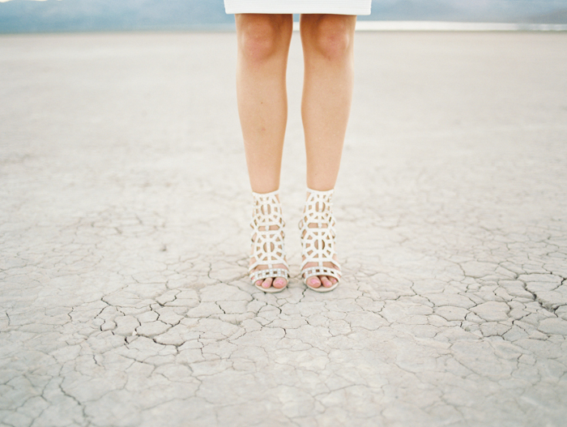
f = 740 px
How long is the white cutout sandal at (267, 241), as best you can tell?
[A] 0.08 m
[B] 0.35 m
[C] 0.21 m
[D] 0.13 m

C

